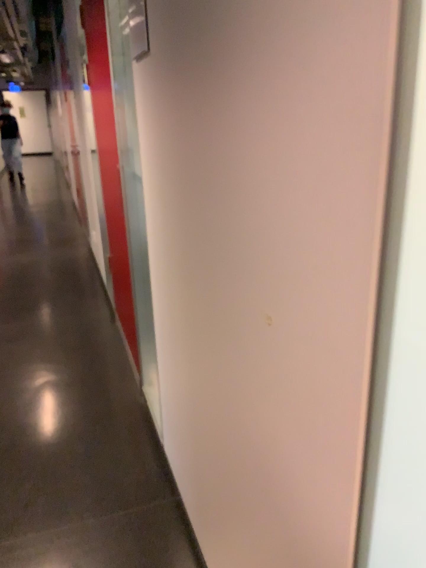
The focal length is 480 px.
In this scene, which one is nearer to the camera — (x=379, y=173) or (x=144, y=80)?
(x=379, y=173)

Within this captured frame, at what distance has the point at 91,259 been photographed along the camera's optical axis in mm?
4805

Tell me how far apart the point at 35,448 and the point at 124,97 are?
1517 mm

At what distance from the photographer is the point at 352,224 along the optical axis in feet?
1.55

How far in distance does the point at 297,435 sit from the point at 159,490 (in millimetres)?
1311

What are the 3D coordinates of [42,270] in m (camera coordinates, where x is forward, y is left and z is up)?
(4.49, 1.60, 0.07)

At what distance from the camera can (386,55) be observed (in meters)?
0.40

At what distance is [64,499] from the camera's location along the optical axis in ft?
5.83

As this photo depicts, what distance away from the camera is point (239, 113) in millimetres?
707

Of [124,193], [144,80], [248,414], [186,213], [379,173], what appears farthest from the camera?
[124,193]

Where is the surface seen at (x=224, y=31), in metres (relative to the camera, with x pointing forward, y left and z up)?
(0.73, -0.02, 0.38)

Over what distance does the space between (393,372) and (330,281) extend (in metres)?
0.12

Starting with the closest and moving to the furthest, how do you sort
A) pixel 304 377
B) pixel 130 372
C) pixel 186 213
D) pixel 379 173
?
pixel 379 173, pixel 304 377, pixel 186 213, pixel 130 372

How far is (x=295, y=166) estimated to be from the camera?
0.57 meters

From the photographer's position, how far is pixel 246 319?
2.62 feet

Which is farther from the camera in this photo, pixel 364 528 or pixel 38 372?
pixel 38 372

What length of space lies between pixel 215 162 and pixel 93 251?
422 centimetres

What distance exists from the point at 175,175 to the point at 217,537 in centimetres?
92

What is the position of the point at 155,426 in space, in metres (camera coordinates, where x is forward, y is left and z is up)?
(2.18, 0.26, -0.68)

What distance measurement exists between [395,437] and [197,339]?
2.36ft

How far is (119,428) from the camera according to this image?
2176mm

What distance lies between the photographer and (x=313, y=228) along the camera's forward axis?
55cm

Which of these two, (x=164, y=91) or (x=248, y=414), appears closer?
(x=248, y=414)
